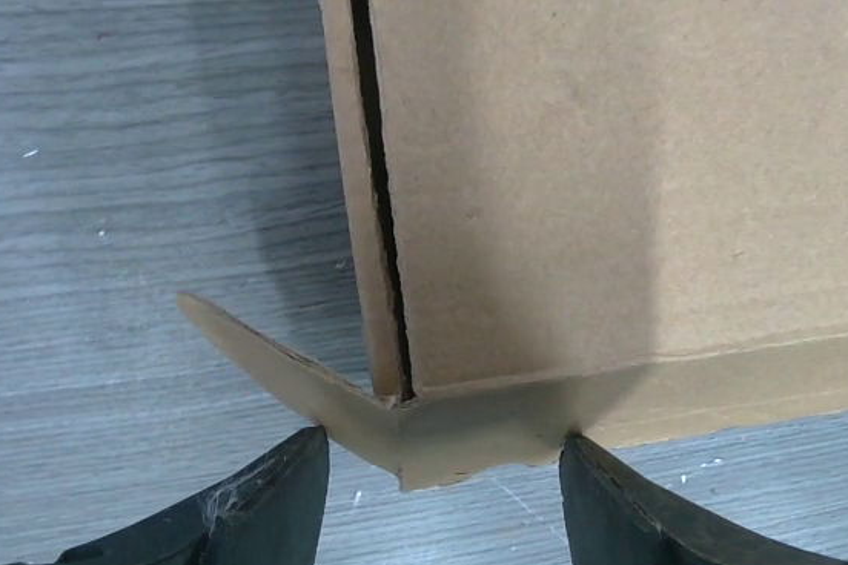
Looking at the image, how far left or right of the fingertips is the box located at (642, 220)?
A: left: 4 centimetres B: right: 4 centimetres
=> B
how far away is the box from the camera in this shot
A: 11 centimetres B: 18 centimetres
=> A
